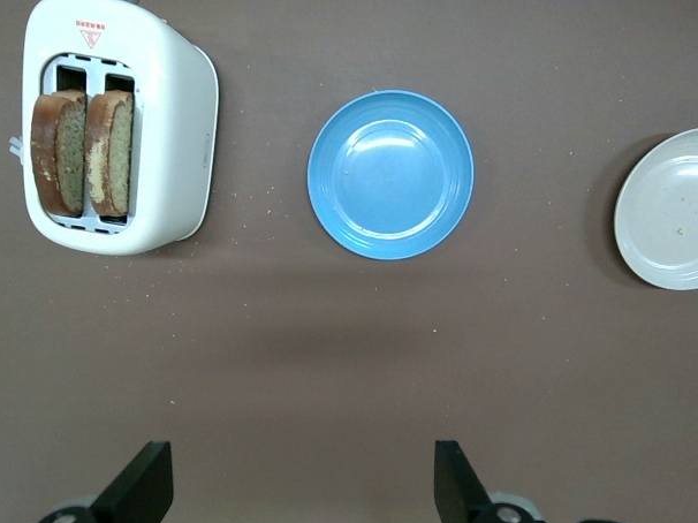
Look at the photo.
The lateral move that lines the hand up with the toaster near (95, 46) is 8 in to the left.
Relative to the jaws and in their own frame, the bread slice near (111, 108) is 7 in to the left, 7 in up and 8 in forward.
For the fingertips to be even with the blue plate near (392, 156), the arm must advance 16 in.
In the eye-in-hand camera, the up/down gap between the gripper's aim and the blue plate near (392, 156) is 7 in up.
The TCP must translate sideways to align with the blue plate near (392, 156), by 3 in to the right.
The approach-axis offset between the TCP and the toaster near (95, 46) is 9 in.
